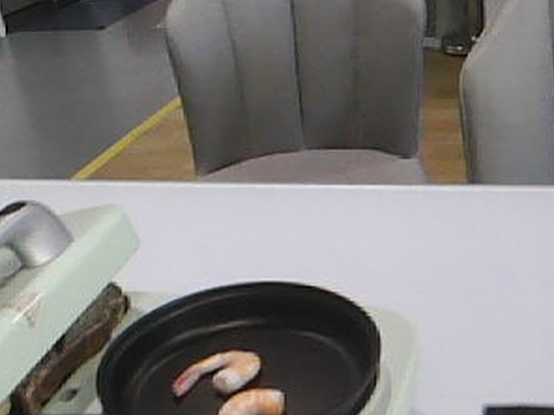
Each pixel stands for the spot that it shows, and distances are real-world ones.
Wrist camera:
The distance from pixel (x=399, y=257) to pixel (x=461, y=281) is 7cm.
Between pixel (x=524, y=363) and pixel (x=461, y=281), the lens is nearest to pixel (x=524, y=363).
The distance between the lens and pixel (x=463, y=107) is 124cm.
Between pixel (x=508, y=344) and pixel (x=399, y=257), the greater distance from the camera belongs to pixel (x=399, y=257).
